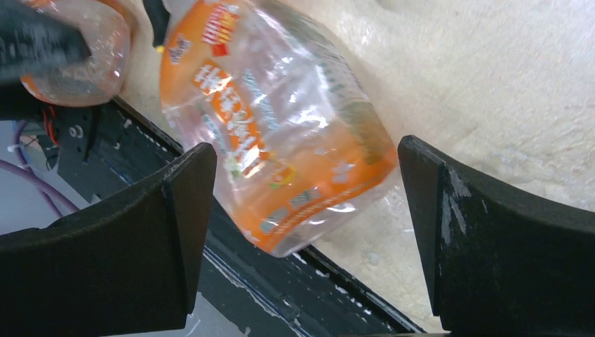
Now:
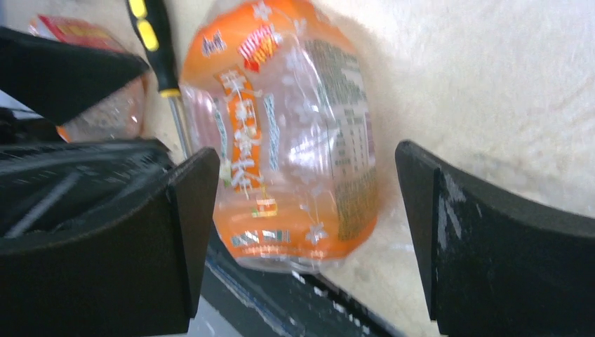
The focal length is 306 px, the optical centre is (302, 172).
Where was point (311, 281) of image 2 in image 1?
[313, 263]
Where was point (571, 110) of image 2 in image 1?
out of view
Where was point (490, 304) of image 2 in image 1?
on the gripper
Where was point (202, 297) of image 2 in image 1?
hidden
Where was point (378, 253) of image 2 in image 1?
[388, 238]
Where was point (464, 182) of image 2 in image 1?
on the gripper
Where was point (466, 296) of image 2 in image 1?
on the gripper
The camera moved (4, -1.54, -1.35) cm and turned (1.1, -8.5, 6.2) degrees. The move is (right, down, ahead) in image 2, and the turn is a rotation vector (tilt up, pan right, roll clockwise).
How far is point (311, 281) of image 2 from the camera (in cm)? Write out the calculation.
In image 1: (313, 263)
Lens distortion: small
With the camera's turn undone = (313, 263) rotated by (-1.1, 8.5, -6.2) degrees = (370, 267)
Shift in x = 370 - 311 = 59 px
Pixels from centre = 370 - 302 = 68 px
Depth = (focal length * move right - pixels from centre * move ahead) / shift = (306 * 4 - 68 * (-1.35)) / 59 = (1224 - (-91.8)) / 59 = 1315.8 / 59 = 22.3 cm
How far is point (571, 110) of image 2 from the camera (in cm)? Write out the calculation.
In image 1: out of view, so can't triangulate
Depth ≈ 16.0 cm
